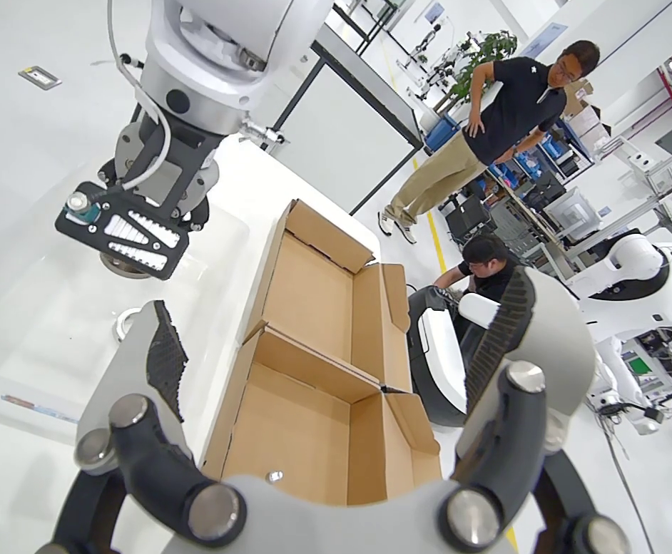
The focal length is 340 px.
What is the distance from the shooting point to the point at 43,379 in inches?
12.64

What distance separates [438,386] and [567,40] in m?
4.92

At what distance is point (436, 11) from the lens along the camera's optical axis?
5.87m

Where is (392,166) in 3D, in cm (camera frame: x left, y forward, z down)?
(-17.2, 111.4, -35.9)

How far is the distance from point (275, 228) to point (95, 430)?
2.063 feet

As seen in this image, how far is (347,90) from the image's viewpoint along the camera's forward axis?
0.97 metres

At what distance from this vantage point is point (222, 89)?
22.9 centimetres

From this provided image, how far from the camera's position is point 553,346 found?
8.1cm

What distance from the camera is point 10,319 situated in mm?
330

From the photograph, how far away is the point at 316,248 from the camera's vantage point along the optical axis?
2.409 ft

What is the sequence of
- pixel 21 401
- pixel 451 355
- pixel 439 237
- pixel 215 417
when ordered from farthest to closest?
pixel 439 237 > pixel 451 355 > pixel 215 417 > pixel 21 401

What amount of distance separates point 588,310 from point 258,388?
131.0 cm

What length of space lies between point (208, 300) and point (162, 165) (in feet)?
0.96

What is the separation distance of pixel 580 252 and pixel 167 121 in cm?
512.9

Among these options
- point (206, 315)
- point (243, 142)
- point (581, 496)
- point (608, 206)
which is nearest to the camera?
point (581, 496)

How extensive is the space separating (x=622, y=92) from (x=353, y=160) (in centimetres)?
526.2

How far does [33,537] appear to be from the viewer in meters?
0.25

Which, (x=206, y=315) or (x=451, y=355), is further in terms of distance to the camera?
(x=451, y=355)

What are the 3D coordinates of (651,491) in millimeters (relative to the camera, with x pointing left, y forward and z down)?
(-3420, 3357, 2340)

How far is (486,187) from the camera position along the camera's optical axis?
4.39 m

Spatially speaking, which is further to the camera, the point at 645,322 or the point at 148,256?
the point at 645,322

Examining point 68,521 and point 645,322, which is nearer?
point 68,521

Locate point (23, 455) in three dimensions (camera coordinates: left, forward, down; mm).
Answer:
(260, 280, 148)
